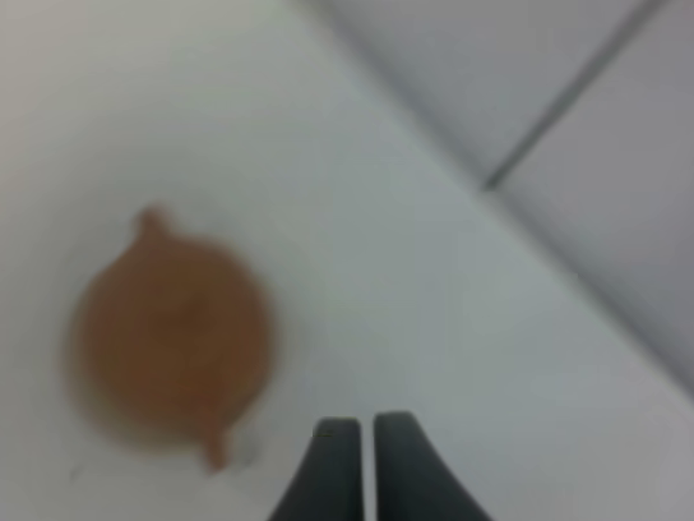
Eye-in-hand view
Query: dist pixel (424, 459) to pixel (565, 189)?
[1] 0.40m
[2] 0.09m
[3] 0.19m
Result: [1] 0.40m
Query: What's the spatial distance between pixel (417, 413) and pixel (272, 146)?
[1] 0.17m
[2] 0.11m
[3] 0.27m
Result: [1] 0.17m
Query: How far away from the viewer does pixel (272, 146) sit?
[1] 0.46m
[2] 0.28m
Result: [1] 0.46m
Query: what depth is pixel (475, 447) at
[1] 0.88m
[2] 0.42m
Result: [2] 0.42m
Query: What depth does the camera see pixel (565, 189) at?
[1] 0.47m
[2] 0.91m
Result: [1] 0.47m
